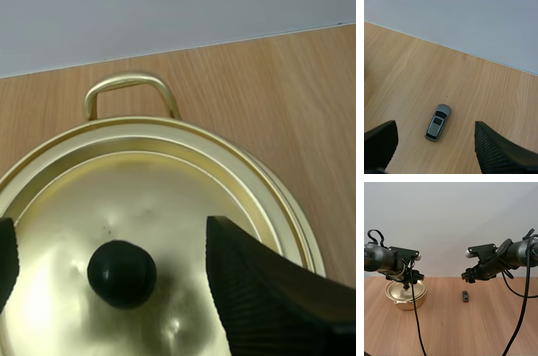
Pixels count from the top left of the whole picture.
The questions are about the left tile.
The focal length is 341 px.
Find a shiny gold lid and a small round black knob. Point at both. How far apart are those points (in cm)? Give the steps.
Shiny gold lid: at (159, 189), depth ≈ 17.6 cm
Small round black knob: at (121, 273), depth ≈ 13.6 cm
Difference across the image ≈ 3.3 cm
Depth difference = 17.6 − 13.6 = 4.0 cm
Straight-line distance = √(difference across the image² + depth difference²) = √(3.3² + 4.0²) = 5.2 cm
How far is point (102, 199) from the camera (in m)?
0.177
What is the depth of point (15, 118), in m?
0.301
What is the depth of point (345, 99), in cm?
25.8
